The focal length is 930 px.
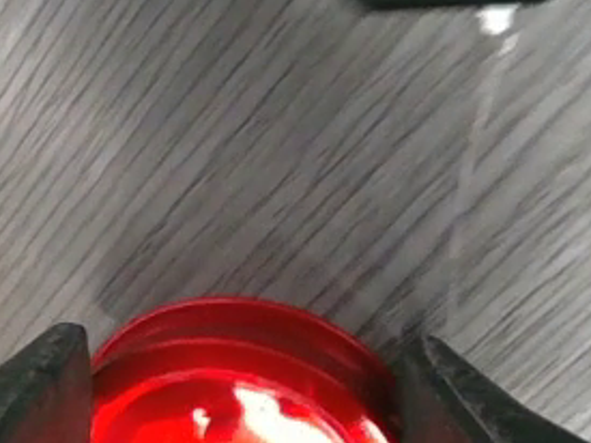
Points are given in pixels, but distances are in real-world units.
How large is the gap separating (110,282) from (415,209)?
5.3 centimetres

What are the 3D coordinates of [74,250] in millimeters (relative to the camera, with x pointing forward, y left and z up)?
(155, 37, -5)

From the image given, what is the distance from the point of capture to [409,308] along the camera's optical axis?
0.488ft

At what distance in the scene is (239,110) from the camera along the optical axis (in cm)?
14.2

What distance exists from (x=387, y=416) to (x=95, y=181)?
5.9 centimetres

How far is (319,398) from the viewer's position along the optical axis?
136 millimetres

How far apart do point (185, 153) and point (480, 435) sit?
69 millimetres

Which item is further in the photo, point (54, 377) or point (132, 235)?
point (132, 235)

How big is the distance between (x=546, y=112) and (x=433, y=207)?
2.2cm

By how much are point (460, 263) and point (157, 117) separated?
0.171ft

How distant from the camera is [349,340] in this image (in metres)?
0.15

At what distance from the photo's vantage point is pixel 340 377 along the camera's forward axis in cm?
14.0

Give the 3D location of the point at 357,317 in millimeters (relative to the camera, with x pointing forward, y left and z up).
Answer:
(150, -10, -16)

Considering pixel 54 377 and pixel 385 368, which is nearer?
pixel 54 377

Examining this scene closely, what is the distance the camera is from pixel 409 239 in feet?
0.47

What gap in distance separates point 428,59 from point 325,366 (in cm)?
4.7

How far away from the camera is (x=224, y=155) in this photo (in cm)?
14.5

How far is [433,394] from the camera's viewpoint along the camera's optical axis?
0.378 feet

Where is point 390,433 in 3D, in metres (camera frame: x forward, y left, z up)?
(0.140, -0.014, -0.032)

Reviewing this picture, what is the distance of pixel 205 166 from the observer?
0.479ft

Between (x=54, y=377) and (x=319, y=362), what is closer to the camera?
(x=54, y=377)
